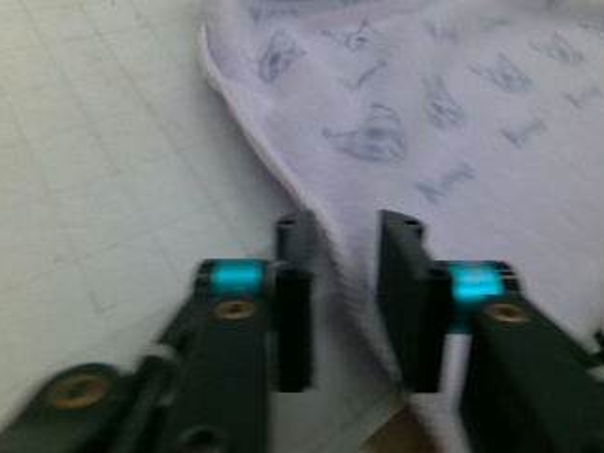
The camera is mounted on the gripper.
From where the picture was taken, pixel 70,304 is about 10.1 centimeters away.
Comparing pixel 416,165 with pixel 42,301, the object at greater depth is pixel 416,165.
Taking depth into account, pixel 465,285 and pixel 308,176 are 6.3 centimeters apart.
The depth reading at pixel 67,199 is 11.8 centimeters.
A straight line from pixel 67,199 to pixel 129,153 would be 2.4 centimeters long.
